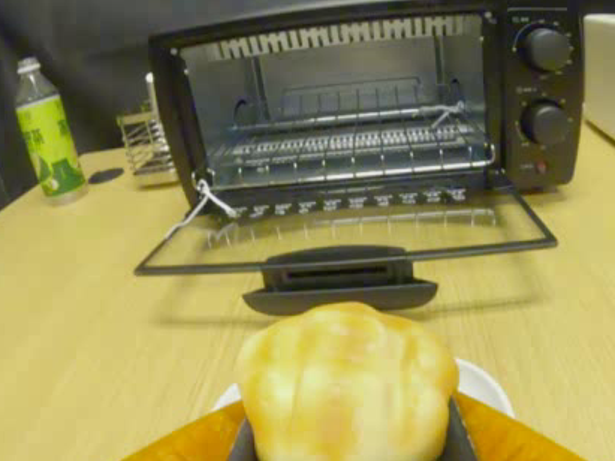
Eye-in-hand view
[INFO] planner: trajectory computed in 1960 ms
Q: What's the camera's distance to point (300, 295)? Use m. No need to be exact.
A: 0.27
Q: For my depth test, please say which of the black toaster oven at (370, 99) and the golden bread roll at (346, 397) is the farther object.
A: black toaster oven
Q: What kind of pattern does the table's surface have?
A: Light wood grain
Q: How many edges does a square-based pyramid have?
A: Eight edges
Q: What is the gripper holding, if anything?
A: The gripper is holding a golden, bumpy bread roll.
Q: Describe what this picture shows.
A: A golden bread roll is held by a gripper over a white plate, in front of an open black toaster oven on a wooden table.
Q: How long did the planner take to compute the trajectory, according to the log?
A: The planner took 1960 ms to compute the trajectory.
